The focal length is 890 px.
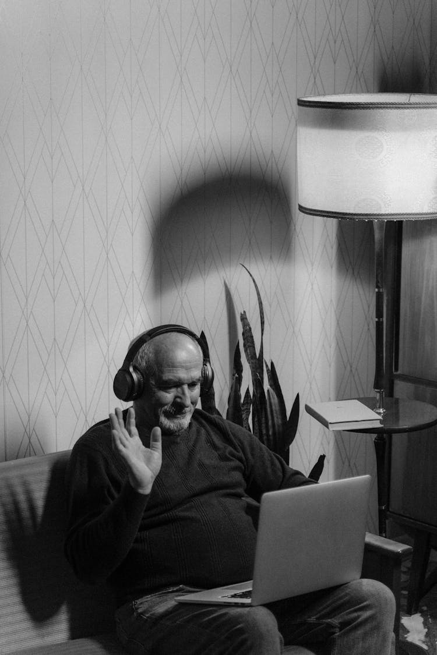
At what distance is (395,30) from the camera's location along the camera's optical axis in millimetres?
3426

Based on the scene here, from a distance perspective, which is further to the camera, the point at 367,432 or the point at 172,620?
the point at 367,432

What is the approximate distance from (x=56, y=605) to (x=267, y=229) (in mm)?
1524

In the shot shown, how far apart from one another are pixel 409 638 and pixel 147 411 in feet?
4.36

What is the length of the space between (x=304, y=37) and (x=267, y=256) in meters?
0.80

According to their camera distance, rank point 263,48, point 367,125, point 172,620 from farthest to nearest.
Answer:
point 263,48 → point 367,125 → point 172,620

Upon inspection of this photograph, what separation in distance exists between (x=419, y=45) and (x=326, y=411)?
1603 mm

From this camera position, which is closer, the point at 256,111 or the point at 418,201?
the point at 418,201

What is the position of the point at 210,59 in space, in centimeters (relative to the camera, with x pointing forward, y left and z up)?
(293, 3, 89)

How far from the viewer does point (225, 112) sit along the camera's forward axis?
3.00 metres

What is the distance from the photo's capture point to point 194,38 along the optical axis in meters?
2.89

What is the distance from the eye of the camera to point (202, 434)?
2.44m

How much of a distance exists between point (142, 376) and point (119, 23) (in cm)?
112

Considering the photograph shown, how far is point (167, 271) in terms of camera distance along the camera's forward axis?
115 inches

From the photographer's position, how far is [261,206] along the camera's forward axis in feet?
10.3

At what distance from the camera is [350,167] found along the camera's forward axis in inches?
98.0

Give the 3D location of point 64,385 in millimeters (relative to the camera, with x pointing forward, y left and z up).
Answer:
(2711, 472, -178)

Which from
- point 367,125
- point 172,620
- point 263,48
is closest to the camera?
point 172,620

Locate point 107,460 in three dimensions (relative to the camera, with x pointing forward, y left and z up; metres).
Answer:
(2.21, 0.28, -0.33)

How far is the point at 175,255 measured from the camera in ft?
9.64

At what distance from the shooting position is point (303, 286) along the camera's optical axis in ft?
10.9

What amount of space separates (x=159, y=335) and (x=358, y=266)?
1.37 m

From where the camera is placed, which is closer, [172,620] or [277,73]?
[172,620]
